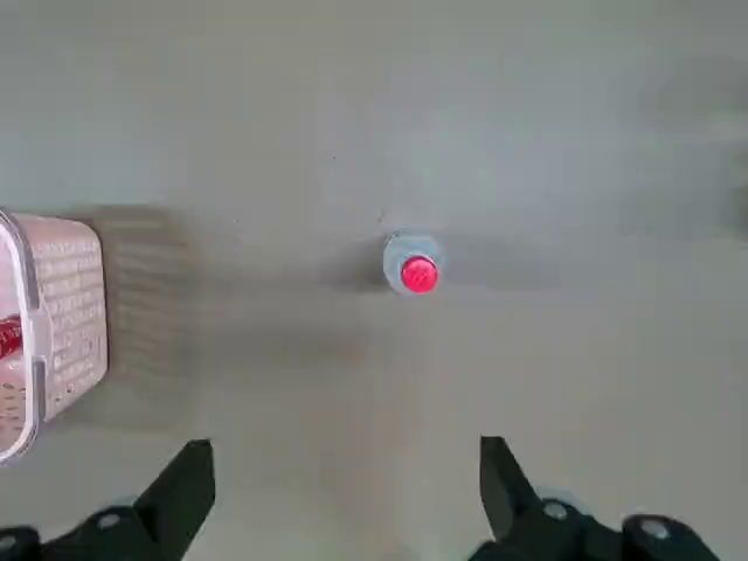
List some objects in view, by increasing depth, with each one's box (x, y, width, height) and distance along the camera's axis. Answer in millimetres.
clear plastic bottle: [383, 229, 62, 66]; 390 mm
pink plastic basket: [0, 210, 108, 254]; 505 mm
red can: [0, 314, 22, 45]; 585 mm

